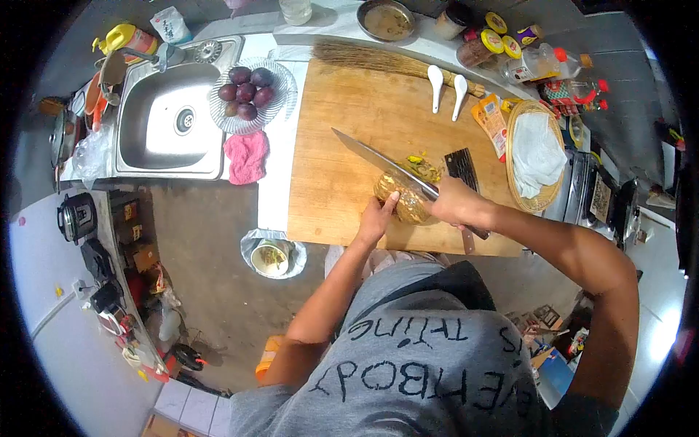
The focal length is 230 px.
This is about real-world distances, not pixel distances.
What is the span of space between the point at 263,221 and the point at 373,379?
48.0cm

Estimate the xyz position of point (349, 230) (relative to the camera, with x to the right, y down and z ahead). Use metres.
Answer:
(-0.008, 0.028, 0.544)

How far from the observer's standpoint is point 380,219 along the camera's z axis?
0.400m

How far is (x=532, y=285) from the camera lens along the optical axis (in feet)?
5.469

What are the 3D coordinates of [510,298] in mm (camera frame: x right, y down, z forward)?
(1593, 796, 1735)

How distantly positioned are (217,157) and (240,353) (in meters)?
1.835

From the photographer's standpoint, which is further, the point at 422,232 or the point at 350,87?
the point at 422,232

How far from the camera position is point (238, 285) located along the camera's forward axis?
141.0 cm

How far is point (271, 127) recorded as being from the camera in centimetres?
48.6

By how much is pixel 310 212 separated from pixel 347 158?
0.504ft

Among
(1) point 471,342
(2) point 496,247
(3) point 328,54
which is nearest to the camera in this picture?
(1) point 471,342

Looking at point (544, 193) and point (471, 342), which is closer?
point (471, 342)

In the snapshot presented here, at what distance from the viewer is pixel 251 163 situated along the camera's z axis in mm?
496

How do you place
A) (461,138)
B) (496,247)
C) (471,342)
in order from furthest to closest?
(496,247), (461,138), (471,342)

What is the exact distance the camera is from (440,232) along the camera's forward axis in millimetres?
573

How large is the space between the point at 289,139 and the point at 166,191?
4.429 ft

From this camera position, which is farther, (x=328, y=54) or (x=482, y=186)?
(x=482, y=186)

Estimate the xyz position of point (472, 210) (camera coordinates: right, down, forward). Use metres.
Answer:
(0.150, -0.011, 0.251)

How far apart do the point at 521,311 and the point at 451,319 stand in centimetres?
267.1

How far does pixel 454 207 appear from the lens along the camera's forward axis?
277 millimetres

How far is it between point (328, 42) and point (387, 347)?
0.566 metres

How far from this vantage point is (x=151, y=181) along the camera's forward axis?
3.635 feet

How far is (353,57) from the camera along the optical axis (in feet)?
1.355
